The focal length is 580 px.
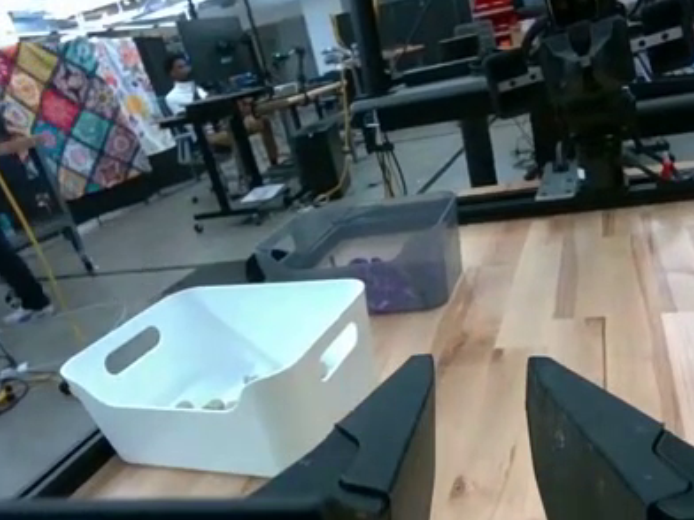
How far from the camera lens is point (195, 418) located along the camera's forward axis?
371 millimetres

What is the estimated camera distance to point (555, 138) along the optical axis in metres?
0.784

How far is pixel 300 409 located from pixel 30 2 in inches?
248.83

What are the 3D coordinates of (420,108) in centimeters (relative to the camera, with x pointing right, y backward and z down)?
(14.3, -109.5, -28.8)

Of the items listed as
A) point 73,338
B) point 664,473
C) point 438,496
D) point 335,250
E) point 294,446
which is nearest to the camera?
point 664,473

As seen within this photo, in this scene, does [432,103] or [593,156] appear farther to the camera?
[432,103]

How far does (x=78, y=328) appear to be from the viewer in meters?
3.401

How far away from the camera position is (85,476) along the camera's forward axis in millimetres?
433

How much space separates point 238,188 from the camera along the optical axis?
16.646 ft

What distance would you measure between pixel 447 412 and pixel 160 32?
618.0 centimetres

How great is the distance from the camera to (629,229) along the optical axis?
1.984 feet

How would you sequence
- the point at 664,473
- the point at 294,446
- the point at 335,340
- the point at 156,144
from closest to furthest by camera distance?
the point at 664,473
the point at 294,446
the point at 335,340
the point at 156,144

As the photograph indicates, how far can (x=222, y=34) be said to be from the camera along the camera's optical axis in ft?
14.872

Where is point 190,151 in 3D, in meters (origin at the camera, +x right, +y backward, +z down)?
(-1.260, -4.979, -0.889)

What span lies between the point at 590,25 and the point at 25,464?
2.361 metres

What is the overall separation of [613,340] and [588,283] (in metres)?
0.105

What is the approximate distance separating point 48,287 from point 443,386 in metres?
4.432

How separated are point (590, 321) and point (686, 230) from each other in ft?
0.685

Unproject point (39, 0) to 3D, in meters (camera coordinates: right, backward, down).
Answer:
(-2.693, -5.598, -2.301)

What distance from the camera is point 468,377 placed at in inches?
16.66

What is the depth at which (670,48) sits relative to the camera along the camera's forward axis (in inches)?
19.15

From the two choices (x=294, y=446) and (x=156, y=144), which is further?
(x=156, y=144)

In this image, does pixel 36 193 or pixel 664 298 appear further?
pixel 36 193
